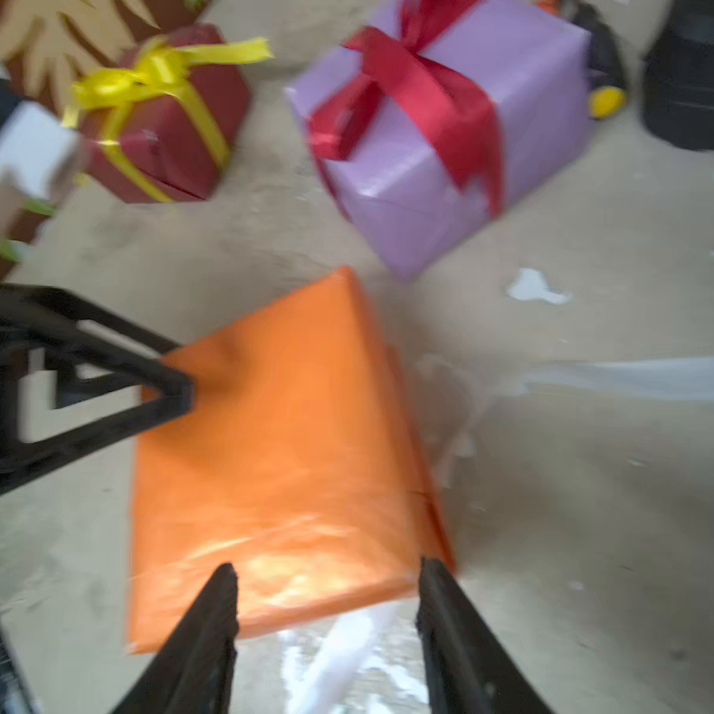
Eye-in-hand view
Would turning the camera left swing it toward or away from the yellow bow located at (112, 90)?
Toward.
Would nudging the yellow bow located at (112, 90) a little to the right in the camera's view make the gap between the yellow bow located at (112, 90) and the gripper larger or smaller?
Smaller.
